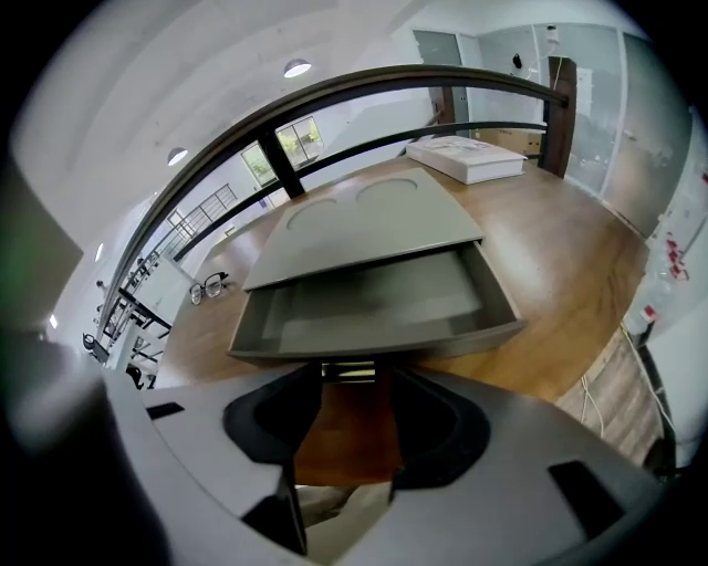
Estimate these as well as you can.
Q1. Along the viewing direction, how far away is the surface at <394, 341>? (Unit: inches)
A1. 4.8 in

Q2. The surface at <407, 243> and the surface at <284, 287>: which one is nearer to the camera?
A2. The surface at <407, 243>

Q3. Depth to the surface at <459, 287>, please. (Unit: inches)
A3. 5.0 in

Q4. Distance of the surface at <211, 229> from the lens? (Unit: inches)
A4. 21.6 in

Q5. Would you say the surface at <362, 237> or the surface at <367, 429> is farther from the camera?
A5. The surface at <362, 237>

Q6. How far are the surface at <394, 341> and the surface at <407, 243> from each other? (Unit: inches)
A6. 3.1 in

